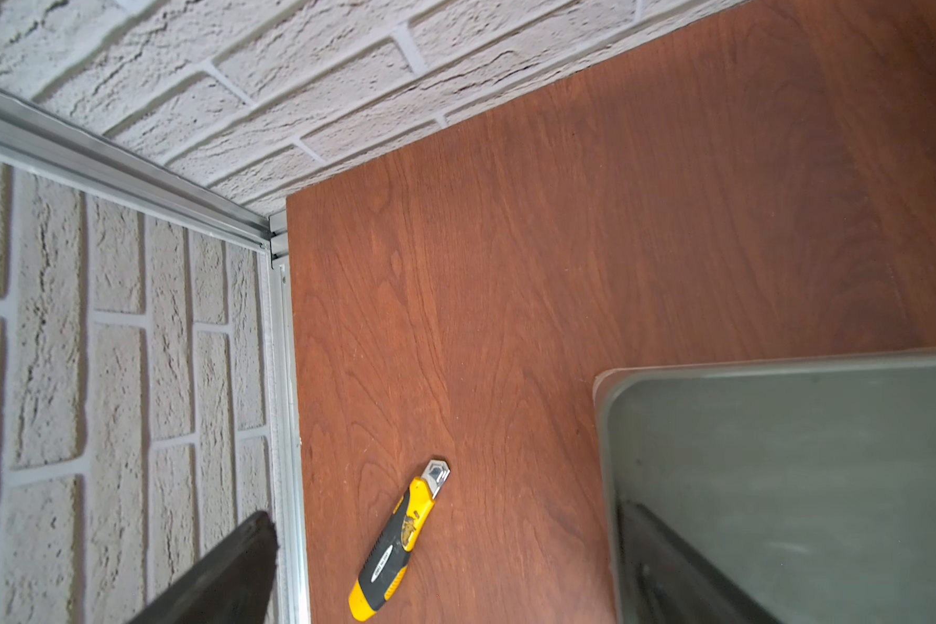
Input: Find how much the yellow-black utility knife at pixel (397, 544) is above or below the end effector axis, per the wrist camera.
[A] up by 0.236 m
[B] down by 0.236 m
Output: [B]
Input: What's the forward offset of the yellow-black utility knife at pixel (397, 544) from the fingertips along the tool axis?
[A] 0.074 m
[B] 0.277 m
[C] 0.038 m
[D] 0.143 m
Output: [D]
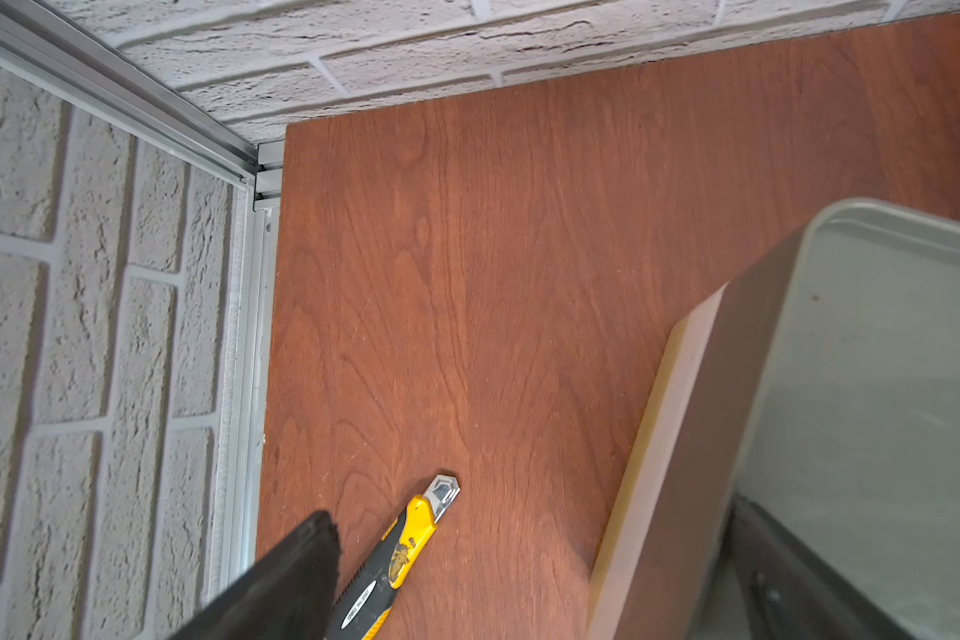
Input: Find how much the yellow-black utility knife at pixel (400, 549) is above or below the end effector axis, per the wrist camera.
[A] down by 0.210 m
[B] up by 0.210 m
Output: [A]
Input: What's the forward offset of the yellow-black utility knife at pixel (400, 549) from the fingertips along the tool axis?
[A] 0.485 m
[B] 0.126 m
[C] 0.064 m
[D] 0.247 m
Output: [B]
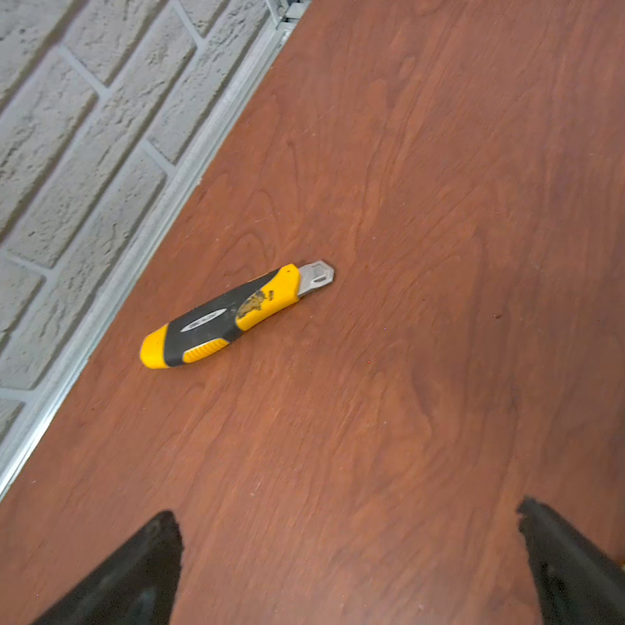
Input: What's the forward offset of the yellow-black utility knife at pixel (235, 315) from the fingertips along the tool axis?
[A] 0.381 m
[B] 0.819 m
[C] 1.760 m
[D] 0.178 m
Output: [D]
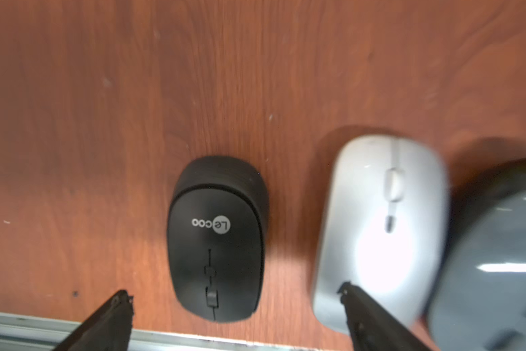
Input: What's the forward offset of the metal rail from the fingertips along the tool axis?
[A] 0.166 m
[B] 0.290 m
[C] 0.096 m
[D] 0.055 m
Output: [D]
